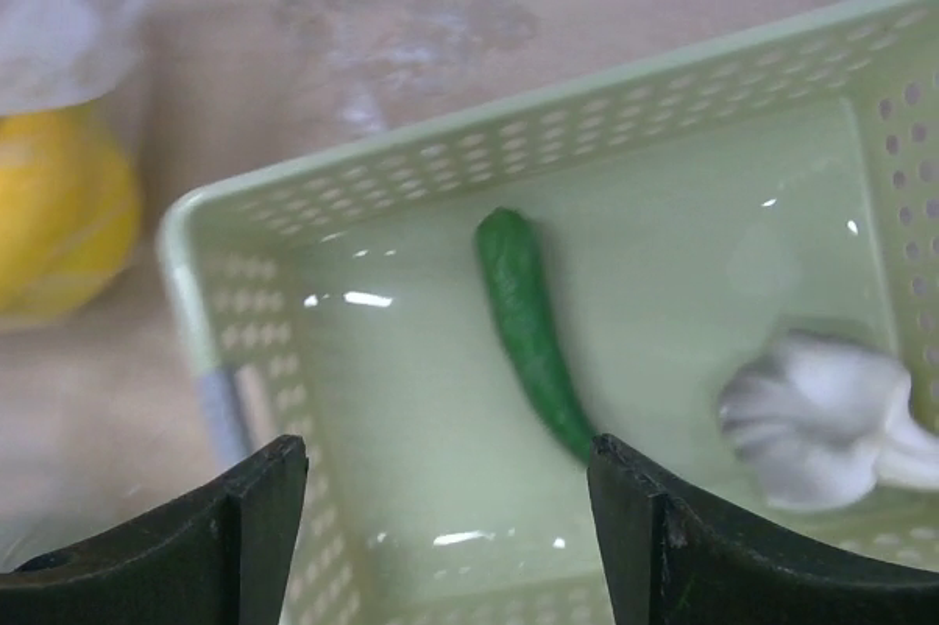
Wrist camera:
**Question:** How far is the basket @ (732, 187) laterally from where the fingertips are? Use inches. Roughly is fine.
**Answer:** right by 5 in

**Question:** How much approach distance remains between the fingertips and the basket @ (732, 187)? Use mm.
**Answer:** around 157 mm

